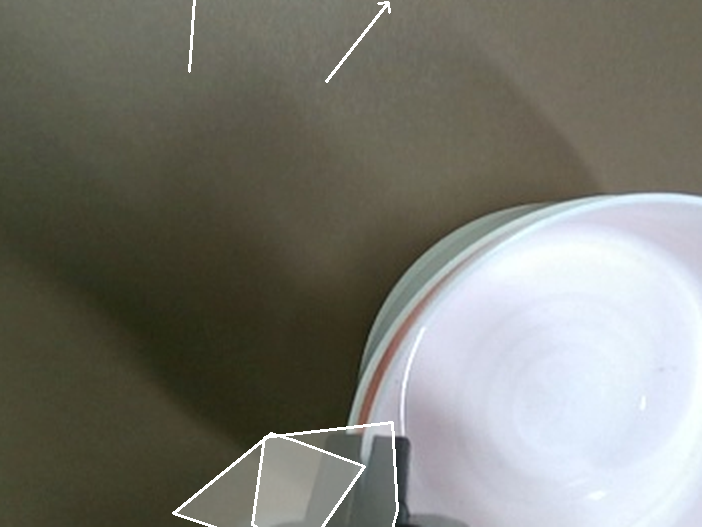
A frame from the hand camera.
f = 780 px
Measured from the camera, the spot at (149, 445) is 21cm away.
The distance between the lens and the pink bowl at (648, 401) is 20cm.
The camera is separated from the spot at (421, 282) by 19cm.
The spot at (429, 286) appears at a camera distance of 17cm.
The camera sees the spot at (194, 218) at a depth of 19cm.
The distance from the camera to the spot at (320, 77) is 19cm.
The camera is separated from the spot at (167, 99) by 18cm.
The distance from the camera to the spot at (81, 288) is 19cm.
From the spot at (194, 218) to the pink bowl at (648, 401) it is 12cm.
